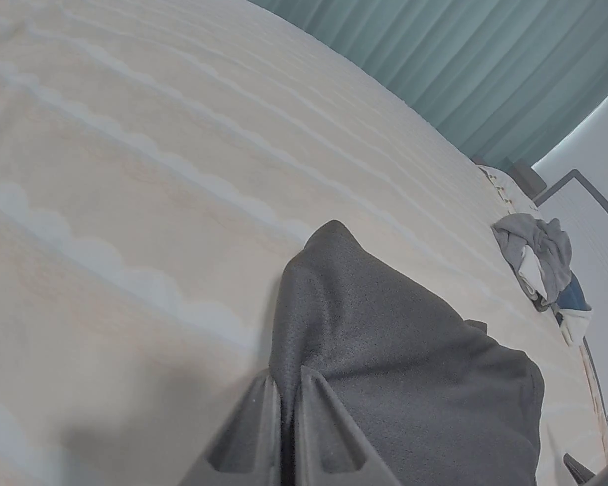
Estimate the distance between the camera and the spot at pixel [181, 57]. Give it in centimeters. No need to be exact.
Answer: Maybe 22 cm.
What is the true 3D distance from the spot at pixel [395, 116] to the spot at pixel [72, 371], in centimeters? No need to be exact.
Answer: About 77 cm.
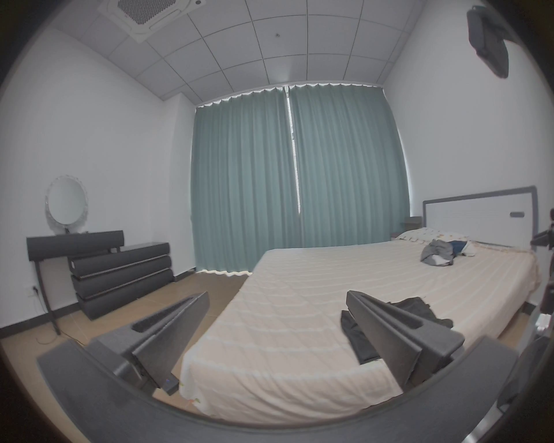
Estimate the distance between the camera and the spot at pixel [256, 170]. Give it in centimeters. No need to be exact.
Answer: Maybe 203 cm.
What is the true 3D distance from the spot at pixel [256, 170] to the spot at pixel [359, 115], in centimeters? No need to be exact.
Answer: About 178 cm.
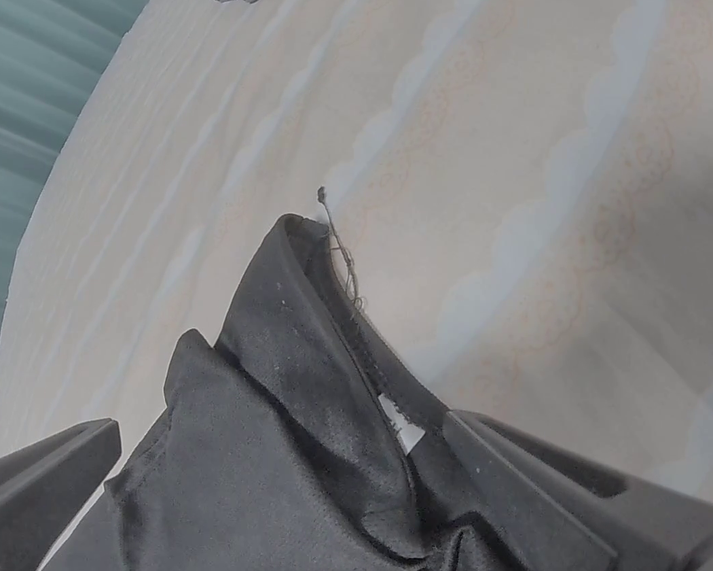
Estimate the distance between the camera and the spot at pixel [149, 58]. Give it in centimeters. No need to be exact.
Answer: Maybe 43 cm.
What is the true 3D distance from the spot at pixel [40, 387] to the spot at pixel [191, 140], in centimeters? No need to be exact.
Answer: About 42 cm.
